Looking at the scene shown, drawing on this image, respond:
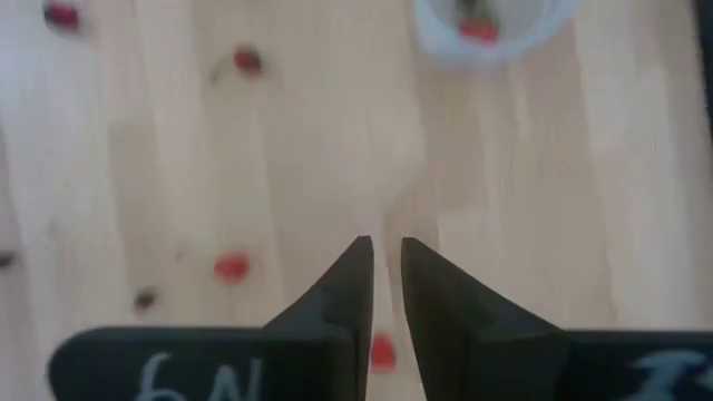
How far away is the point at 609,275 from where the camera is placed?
12.05 inches

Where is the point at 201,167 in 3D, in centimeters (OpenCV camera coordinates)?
(-13.5, -3.0, 32.0)

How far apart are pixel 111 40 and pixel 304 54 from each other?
17.4cm

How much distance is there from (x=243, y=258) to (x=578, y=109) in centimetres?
31.4

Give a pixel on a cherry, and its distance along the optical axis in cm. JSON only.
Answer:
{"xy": [382, 351], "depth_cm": 31.5}

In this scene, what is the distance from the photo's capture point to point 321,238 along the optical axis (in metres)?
0.316

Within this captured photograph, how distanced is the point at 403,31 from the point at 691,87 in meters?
0.243

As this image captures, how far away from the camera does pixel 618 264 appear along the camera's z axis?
306mm

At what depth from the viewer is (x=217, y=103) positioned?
1.046ft

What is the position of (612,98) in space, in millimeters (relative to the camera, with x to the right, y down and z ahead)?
(216, -87, 305)

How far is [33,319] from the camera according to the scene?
32.8cm

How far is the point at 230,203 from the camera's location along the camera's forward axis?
31.9 centimetres

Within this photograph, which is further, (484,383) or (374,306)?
(374,306)

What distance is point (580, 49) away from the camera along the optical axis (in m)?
0.305

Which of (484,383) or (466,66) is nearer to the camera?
(484,383)

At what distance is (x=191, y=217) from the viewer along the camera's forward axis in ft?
1.053

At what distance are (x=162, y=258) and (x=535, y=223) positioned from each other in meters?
0.325
